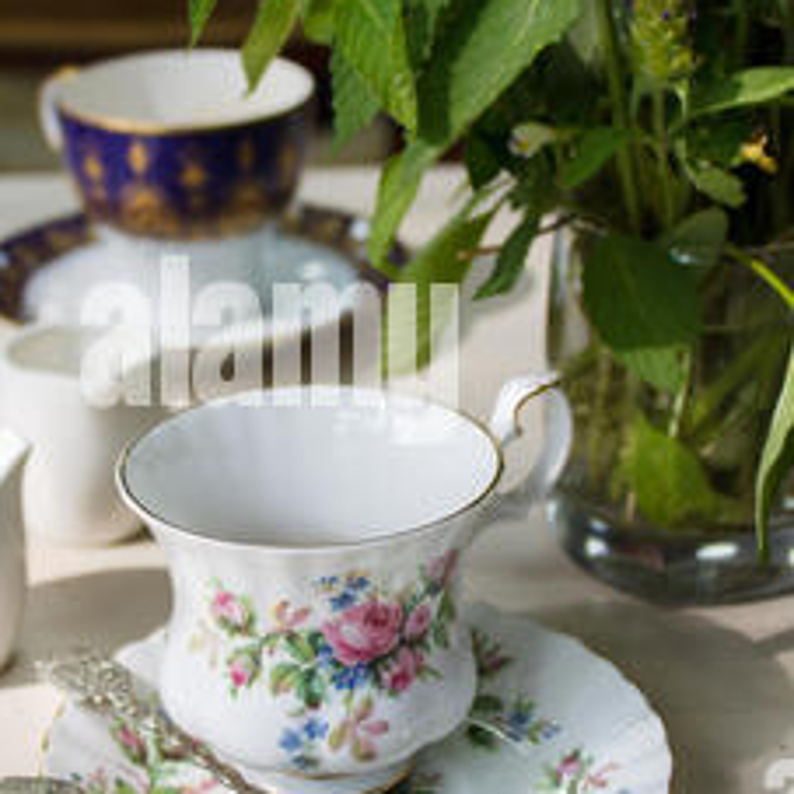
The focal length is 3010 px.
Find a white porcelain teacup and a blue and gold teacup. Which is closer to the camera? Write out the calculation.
White porcelain teacup: pixel (327, 571), depth ≈ 67.1 cm
Blue and gold teacup: pixel (180, 141), depth ≈ 94.6 cm
Comparison: 67.1 < 94.6
Closer: white porcelain teacup
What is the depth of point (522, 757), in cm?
70.7
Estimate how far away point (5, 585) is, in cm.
74.6
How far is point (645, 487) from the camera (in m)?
0.756
